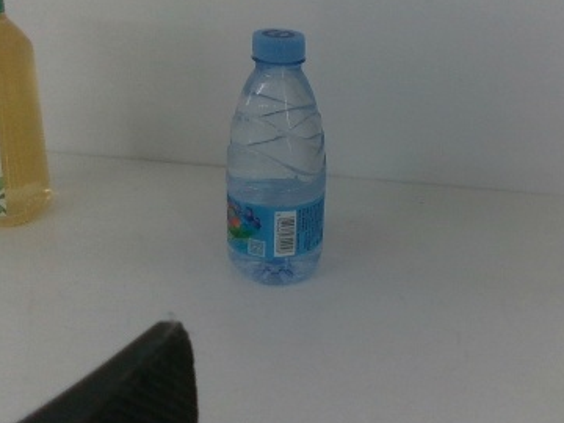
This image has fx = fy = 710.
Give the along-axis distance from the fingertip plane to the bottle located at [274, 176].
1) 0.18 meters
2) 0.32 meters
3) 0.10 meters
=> 2) 0.32 meters
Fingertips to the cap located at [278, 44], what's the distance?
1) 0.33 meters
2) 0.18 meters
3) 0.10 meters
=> 1) 0.33 meters
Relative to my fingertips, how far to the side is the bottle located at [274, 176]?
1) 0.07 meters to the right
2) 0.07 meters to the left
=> 2) 0.07 meters to the left
